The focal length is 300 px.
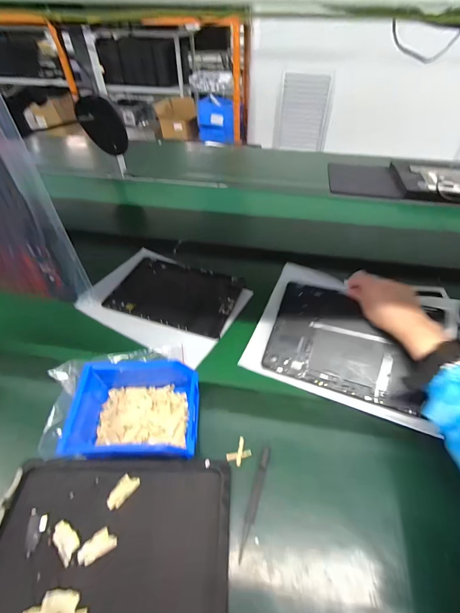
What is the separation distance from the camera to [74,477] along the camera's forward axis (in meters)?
0.375

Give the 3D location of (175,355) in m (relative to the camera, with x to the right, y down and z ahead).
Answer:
(-0.085, 0.076, 0.483)

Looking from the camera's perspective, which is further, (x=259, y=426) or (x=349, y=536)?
(x=259, y=426)

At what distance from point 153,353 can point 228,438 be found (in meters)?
0.178

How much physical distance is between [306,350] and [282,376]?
0.182ft

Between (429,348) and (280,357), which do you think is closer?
(429,348)

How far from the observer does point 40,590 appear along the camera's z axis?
0.312 metres

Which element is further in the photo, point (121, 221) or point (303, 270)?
point (121, 221)

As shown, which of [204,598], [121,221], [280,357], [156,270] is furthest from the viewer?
[121,221]

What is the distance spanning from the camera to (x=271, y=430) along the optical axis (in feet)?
1.327

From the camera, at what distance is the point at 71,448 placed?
352mm

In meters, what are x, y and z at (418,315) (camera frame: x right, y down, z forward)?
(0.251, 0.010, 0.388)

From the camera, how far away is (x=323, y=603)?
0.988ft

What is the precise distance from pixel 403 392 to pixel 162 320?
15.59 inches

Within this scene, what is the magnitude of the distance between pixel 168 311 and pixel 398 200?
2.523ft

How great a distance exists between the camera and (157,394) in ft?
1.408

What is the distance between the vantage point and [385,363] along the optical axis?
42.3 centimetres

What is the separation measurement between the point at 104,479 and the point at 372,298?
1.369 feet

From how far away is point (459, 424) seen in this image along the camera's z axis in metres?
0.294

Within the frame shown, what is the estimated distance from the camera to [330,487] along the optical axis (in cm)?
35.6

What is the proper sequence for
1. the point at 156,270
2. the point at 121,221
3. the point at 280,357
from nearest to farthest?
the point at 280,357 < the point at 156,270 < the point at 121,221

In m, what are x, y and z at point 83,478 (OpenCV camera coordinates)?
(-0.173, 0.202, 0.374)

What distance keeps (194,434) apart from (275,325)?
206 mm
